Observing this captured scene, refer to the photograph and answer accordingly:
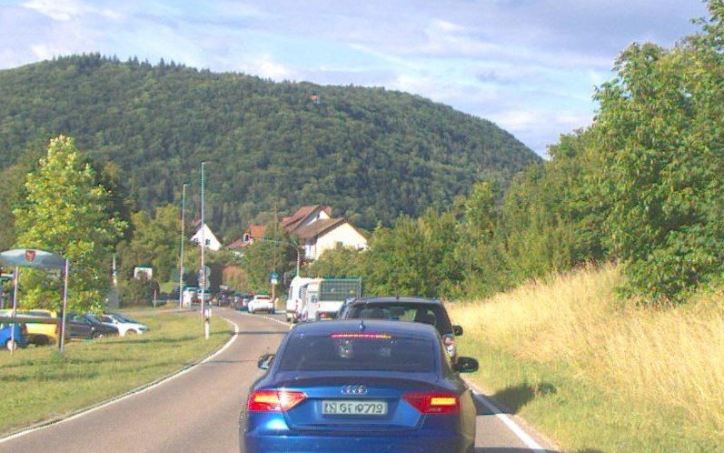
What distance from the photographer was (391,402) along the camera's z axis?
10469mm

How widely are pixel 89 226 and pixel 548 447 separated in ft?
152

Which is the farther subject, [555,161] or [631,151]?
[555,161]

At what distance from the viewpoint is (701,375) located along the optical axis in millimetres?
17481

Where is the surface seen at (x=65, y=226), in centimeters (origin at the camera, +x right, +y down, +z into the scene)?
(-1138, 5, 5834)

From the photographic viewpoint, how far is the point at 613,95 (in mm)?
35903

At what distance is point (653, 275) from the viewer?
34829mm

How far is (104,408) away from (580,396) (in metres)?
7.06

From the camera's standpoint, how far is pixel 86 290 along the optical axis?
5923 cm

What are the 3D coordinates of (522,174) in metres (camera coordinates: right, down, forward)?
(7.92, -2.48, 72.19)

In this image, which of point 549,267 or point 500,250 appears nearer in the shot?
point 549,267

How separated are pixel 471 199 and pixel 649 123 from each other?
42.4m

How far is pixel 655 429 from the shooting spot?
16.7 metres

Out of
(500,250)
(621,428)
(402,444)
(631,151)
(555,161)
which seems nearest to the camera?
(402,444)

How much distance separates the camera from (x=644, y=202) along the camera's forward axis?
113 feet

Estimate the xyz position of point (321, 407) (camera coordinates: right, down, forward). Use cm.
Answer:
(-28, 120, 1023)

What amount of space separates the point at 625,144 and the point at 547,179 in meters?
31.3

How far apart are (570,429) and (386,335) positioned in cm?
597

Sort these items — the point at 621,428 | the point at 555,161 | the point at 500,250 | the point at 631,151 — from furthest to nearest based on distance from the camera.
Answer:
the point at 555,161
the point at 500,250
the point at 631,151
the point at 621,428

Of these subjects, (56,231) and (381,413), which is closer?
(381,413)

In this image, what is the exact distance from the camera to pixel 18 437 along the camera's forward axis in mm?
17053

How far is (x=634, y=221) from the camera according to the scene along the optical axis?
117ft

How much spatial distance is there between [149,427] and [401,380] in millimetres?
8540
